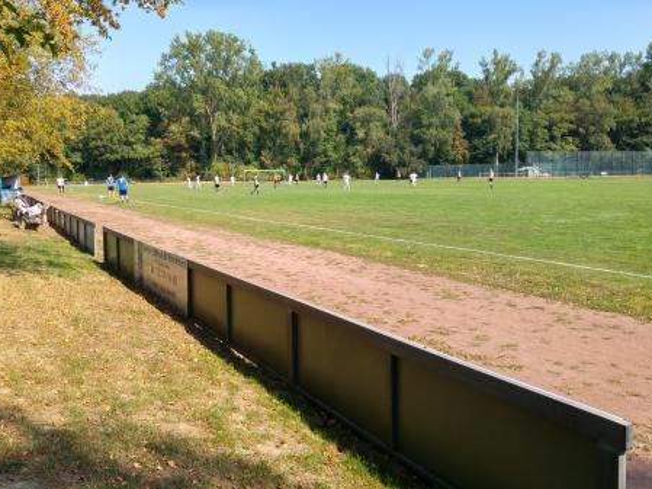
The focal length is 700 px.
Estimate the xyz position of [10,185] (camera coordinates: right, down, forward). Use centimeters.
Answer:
(-1841, -348, 4125)

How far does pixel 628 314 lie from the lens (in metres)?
10.1

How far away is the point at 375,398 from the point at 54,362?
4096mm

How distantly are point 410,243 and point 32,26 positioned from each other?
47.4 feet

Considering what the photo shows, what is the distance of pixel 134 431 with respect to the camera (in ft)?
19.1

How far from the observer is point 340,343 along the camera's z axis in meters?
6.27

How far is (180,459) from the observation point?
5.31m

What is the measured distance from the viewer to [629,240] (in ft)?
62.1

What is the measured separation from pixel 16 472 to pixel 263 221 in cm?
2311

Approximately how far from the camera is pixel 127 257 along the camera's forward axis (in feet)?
47.1

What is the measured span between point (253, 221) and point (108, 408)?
21731 mm

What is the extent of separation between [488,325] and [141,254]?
6796 millimetres

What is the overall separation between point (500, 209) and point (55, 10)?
2298cm

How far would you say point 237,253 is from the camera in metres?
17.9

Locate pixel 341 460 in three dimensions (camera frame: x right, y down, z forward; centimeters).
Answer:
(13, 172, 561)

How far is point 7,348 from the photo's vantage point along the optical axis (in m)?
8.32

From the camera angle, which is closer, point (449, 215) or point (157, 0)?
point (157, 0)

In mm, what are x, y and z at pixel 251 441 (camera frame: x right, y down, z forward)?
(-617, 1645, 5873)

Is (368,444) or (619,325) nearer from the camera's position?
(368,444)

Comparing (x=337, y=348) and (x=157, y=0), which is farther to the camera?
(x=157, y=0)

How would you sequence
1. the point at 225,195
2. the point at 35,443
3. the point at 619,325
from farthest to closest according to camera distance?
the point at 225,195 > the point at 619,325 > the point at 35,443

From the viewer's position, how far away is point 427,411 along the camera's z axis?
16.5 feet

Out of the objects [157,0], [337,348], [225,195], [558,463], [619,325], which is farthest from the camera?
[225,195]
